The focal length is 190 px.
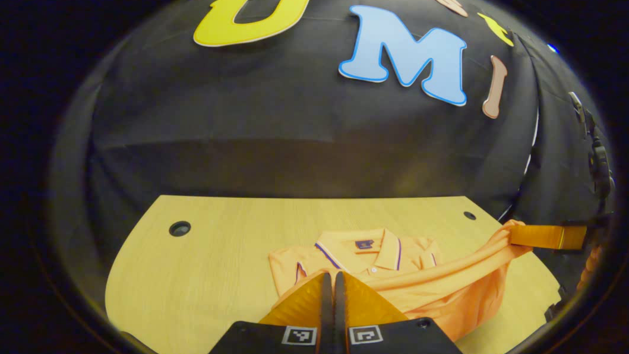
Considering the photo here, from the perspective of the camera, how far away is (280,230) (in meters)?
0.399

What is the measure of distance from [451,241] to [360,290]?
442 millimetres

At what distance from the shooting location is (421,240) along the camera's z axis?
36.5cm

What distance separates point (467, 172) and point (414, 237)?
1.469 feet

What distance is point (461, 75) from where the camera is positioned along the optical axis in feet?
1.174

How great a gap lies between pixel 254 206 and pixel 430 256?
1.438ft

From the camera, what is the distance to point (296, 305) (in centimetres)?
8.5

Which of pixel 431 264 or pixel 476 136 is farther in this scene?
pixel 476 136

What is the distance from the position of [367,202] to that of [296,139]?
289 mm

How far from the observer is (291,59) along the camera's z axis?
366 millimetres

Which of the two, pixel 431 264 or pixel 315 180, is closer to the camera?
pixel 431 264

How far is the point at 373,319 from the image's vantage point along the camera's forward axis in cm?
6.6

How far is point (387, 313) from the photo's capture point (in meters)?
0.070

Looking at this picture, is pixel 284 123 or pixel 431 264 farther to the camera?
pixel 284 123

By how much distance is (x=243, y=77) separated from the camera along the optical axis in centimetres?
37.1

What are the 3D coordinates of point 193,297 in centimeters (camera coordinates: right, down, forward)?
(-20.4, 21.1, 19.9)

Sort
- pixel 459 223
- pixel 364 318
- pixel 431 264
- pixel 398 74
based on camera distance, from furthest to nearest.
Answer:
pixel 459 223, pixel 398 74, pixel 431 264, pixel 364 318

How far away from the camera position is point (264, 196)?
51.5cm

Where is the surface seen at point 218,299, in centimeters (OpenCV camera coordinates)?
(-15.9, 21.0, 21.2)

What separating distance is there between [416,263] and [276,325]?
353mm

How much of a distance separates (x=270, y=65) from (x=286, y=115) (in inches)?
6.01

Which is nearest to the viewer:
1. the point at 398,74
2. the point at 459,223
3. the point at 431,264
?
the point at 431,264

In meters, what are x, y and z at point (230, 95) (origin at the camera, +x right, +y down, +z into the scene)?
(-0.204, -0.223, 0.384)
